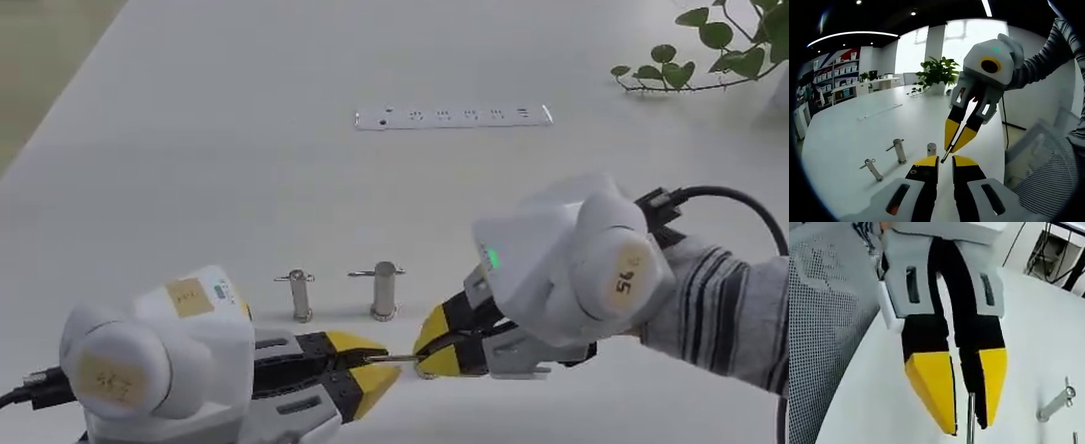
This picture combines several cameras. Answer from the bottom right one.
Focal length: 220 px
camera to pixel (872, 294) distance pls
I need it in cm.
32.9 centimetres

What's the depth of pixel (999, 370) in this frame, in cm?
12.6 centimetres

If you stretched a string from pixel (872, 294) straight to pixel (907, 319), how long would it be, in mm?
233 millimetres

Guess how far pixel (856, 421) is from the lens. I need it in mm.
203 millimetres

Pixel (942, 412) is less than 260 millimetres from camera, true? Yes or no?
yes

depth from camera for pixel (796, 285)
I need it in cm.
21.2 centimetres

